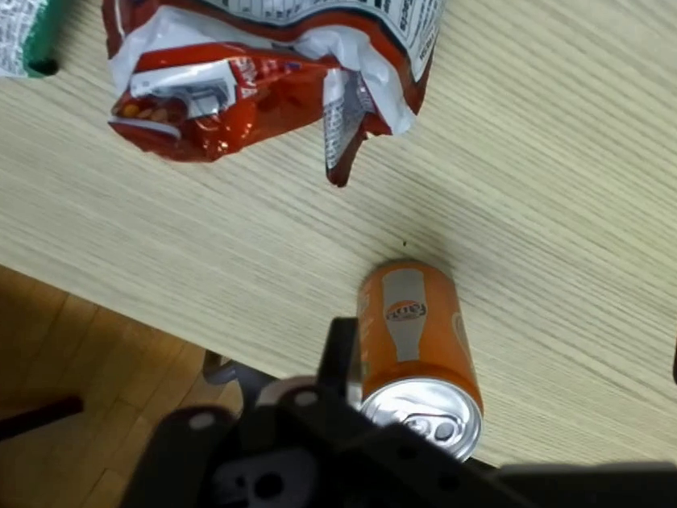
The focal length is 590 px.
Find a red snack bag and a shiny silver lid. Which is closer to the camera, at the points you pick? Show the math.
Red snack bag: at (243, 62), depth ≈ 18.7 cm
Shiny silver lid: at (425, 403), depth ≈ 23.8 cm
Comparison: 18.7 < 23.8
Closer to the camera: red snack bag
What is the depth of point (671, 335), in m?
0.35
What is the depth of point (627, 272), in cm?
33.2
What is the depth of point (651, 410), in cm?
38.0
